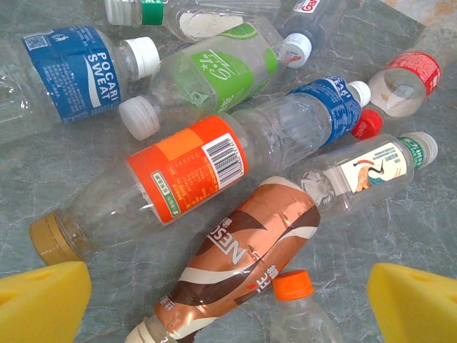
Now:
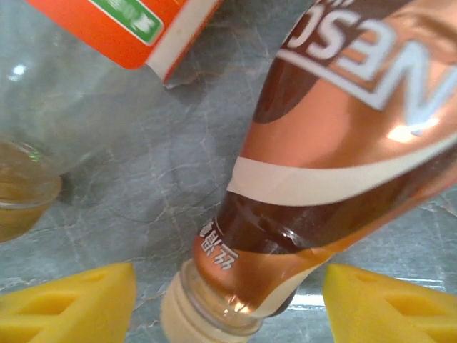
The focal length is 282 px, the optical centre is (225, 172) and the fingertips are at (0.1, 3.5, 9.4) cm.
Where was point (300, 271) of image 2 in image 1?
[197, 317]
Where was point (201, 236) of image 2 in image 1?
[161, 299]
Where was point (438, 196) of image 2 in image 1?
[254, 308]
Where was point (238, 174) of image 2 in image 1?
[183, 272]
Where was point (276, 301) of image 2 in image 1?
[183, 331]
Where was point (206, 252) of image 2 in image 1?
[161, 304]
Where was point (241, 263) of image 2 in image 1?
[175, 308]
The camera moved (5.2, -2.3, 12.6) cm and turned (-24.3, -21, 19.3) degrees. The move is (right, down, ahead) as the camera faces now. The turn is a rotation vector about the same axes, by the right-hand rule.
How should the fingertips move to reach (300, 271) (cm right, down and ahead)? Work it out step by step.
Same point in image 1: (197, 317)
Lens distortion: small
Corrected for the turn = (197, 317) rotated by (24.3, 21, -19.3) degrees = (327, 175)
Parallax in y = 175 - 271 = -96 px
Pixels from centre = 175 - 172 = 3 px
Depth = (focal length · move down - pixels from centre · move ahead) / parallax = (282 · (-2.3) - 3 · 12.6) / (-96) = (-648.6 - 37.8) / (-96) = -686.4 / (-96) = 7.1 cm
Right of the camera = (x - centre x) · depth / focal length = (300 - 225) · 7.1 / 282 = 1.9 cm
Down from the camera = (y - centre y) · depth / focal length = (271 - 172) · 7.1 / 282 = 2.5 cm
Offset = (right, down, depth) - fingertips = (1.9, 2.5, 7.1) - (0.1, 3.5, 9.4) = (1.8, -1.0, -2.3) cm
Between the fingers? maybe
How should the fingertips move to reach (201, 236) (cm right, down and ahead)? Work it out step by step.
Same point in image 1: (161, 299)
Lens distortion: small
Corrected for the turn = (161, 299) rotated by (24.3, 21, -19.3) degrees = (289, 169)
Parallax in x = 289 - 201 = 88 px
Pixels from centre = 289 - 225 = 64 px
Depth = (focal length · move right - pixels from centre · move ahead) / parallax = (282 · 5.2 - 64 · 12.6) / 88 = (1466.4 - 806.4) / 88 = 660 / 88 = 7.5 cm
Right of the camera = (x - centre x) · depth / focal length = (201 - 225) · 7.5 / 282 = -0.6 cm
Down from the camera = (y - centre y) · depth / focal length = (236 - 172) · 7.5 / 282 = 1.7 cm
Offset = (right, down, depth) - fingertips = (-0.6, 1.7, 7.5) - (0.1, 3.5, 9.4) = (-0.7, -1.8, -1.9) cm
Between the fingers? no
